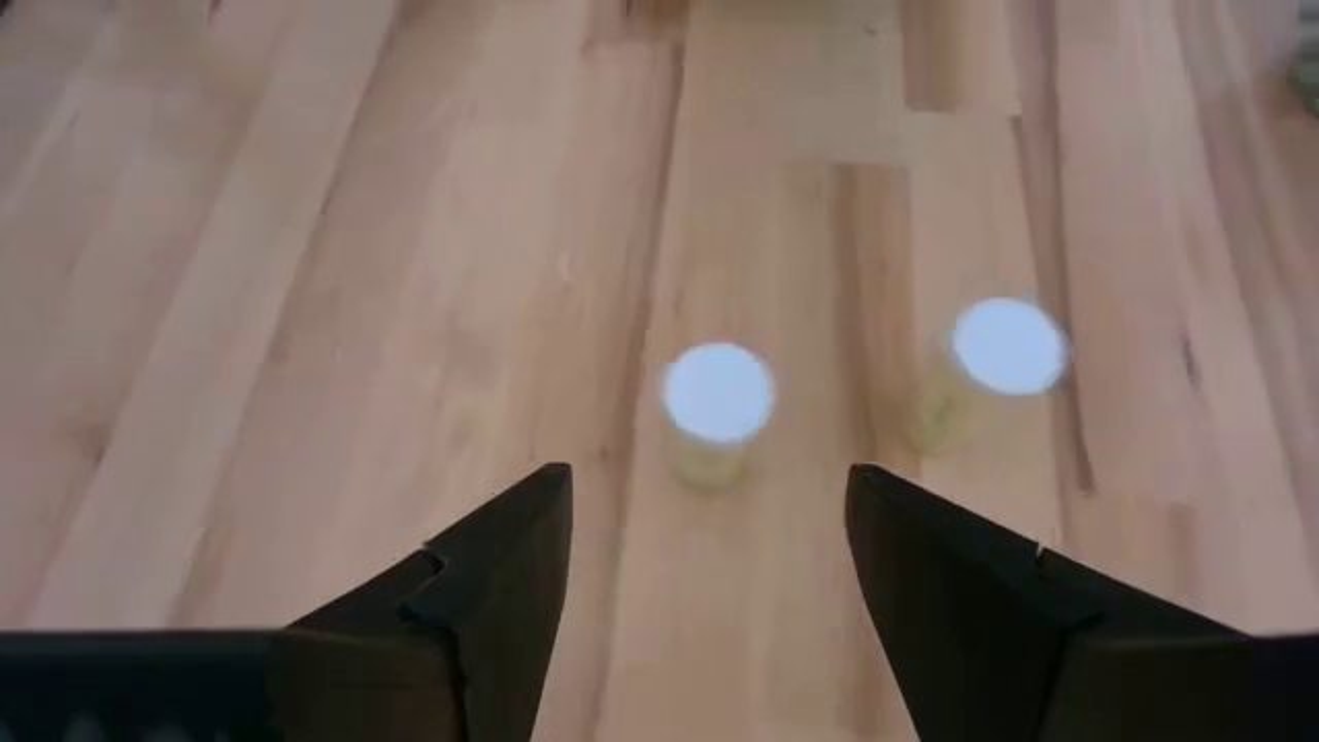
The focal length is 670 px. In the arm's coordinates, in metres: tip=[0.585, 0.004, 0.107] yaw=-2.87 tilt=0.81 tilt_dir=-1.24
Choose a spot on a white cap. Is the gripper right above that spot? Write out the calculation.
White cap: at (716, 380)
Spot straight below the gripper: (714, 586)
Gap right in the picture ≈ 0.001 m
Gap up in the picture ≈ 0.040 m
Picture right, in the arm's axes = (cos(yaw), sin(yaw)) = (cos(-2.87), sin(-2.87)) = (-0.963, -0.268)
Picture up, in the arm's axes = (-sin(yaw), cos(yaw)) = (0.268, -0.963)
Move = gap right · picture right + gap up · picture up = 0.001 · (-0.963, -0.268) + 0.040 · (0.268, -0.963) = (0.010, -0.039) m
New position = tip + move = (0.585, 0.004) + (0.010, -0.039) = (0.595, -0.035) m
Length of the move = √(0.010² + (-0.039)²) = 0.040 m
Lined up (within 0.02 m)? 0.040 ≥ 0.02, so no
